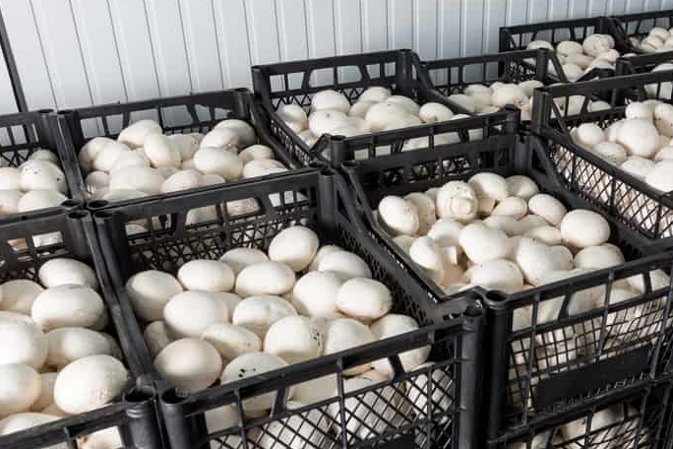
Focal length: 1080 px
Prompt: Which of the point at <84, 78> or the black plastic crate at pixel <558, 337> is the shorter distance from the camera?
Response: The black plastic crate at pixel <558, 337>.

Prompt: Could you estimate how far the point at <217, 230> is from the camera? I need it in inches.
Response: 50.2 inches.

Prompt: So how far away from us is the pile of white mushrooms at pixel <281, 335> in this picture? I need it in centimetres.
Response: 109.6 centimetres.

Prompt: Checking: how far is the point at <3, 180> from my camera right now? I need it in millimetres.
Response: 1367 millimetres.

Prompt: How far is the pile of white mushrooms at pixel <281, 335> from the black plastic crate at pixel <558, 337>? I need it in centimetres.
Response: 29.2 centimetres.

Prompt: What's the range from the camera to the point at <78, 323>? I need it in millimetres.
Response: 1115 millimetres.

